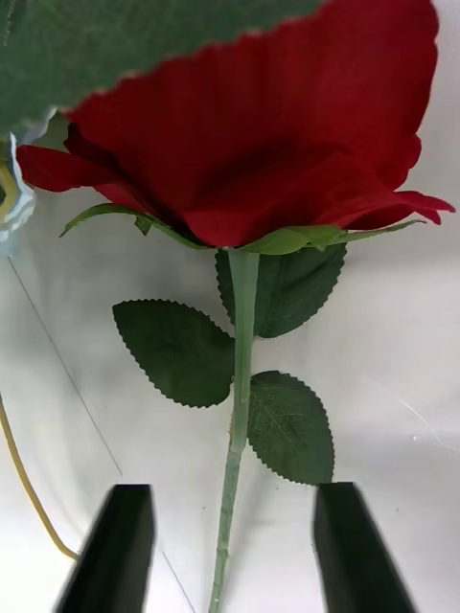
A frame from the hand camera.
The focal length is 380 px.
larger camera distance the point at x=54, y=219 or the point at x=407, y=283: the point at x=54, y=219
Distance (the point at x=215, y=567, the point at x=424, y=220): 20 cm
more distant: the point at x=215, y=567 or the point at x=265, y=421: the point at x=215, y=567
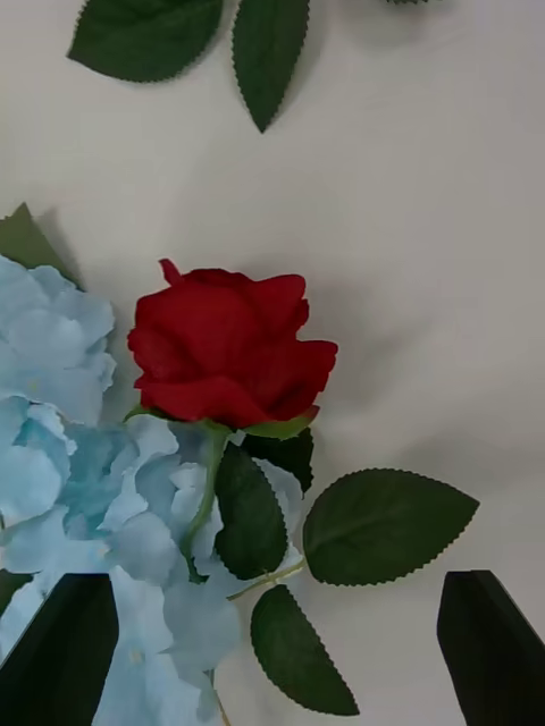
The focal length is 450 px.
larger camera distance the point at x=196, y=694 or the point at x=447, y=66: the point at x=447, y=66
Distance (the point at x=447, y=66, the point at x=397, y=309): 10 cm
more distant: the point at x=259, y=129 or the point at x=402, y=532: the point at x=259, y=129
